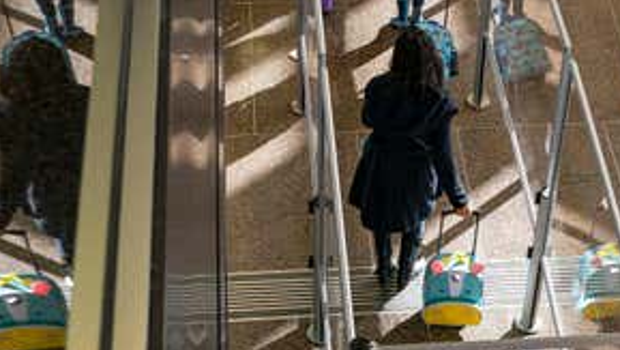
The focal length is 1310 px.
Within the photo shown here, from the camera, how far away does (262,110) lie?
679 centimetres

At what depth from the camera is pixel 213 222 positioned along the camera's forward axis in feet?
12.8

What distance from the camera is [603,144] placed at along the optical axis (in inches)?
261

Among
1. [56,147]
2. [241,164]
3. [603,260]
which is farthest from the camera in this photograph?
[241,164]

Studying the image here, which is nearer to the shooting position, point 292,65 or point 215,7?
point 215,7

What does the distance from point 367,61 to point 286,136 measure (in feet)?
2.38

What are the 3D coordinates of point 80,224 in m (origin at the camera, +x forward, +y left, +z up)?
(1.71, 0.29, -0.06)

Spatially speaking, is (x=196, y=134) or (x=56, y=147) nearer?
(x=56, y=147)

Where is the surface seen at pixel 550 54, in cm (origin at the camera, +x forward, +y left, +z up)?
(550, -102, 51)

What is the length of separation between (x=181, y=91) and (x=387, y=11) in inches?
191

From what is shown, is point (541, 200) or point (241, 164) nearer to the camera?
point (541, 200)

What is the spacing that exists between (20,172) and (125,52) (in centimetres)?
63

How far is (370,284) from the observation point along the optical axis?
5.99 m

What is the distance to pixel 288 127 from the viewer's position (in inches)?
263

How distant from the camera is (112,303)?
167cm

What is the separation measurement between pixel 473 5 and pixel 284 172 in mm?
1665

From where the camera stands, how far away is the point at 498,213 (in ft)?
20.4

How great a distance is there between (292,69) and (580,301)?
2589 millimetres

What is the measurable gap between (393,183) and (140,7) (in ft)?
10.4

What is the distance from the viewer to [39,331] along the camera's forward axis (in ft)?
4.88

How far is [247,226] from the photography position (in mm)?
6211

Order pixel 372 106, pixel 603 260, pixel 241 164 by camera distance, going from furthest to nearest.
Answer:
pixel 241 164, pixel 372 106, pixel 603 260

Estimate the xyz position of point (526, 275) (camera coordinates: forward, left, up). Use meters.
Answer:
(5.87, -0.97, -0.46)
